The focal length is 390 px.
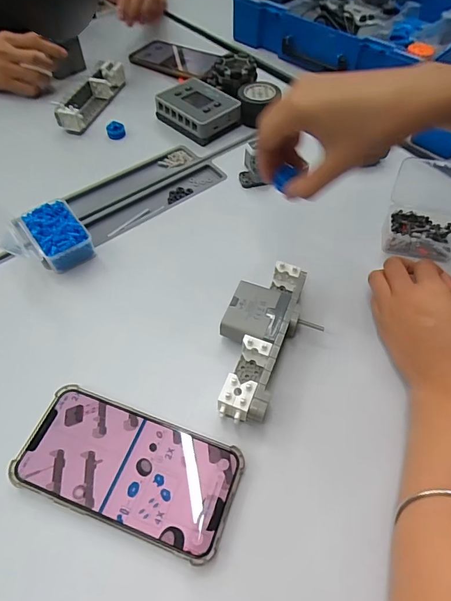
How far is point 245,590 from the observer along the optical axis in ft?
0.86

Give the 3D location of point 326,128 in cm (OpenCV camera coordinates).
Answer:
(7.4, -12.6, 28.6)

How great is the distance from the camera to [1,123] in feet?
1.82

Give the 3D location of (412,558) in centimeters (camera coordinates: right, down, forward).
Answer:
(11.9, 16.4, 24.4)

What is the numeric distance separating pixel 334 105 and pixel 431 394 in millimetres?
228

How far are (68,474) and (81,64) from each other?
2.067 ft

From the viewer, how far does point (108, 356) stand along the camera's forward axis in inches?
14.99

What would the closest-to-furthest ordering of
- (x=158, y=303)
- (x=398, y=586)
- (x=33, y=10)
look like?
(x=398, y=586) → (x=158, y=303) → (x=33, y=10)

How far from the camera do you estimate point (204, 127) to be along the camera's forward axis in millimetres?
515

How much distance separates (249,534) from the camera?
280 millimetres

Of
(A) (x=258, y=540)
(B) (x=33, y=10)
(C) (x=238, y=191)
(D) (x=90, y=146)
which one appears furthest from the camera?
(B) (x=33, y=10)

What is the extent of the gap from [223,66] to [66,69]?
0.27m

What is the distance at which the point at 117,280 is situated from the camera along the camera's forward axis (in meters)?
0.42

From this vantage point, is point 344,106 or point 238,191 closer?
point 344,106

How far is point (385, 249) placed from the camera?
424 mm

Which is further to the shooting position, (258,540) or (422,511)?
(258,540)

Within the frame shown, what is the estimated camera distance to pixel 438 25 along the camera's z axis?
0.60m

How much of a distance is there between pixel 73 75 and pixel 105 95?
3.75 inches

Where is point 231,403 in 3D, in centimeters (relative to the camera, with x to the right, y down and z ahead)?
(0.5, 8.0, 30.3)

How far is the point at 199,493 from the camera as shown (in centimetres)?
28.6

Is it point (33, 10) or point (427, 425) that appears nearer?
point (427, 425)

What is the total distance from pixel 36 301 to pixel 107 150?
264 millimetres
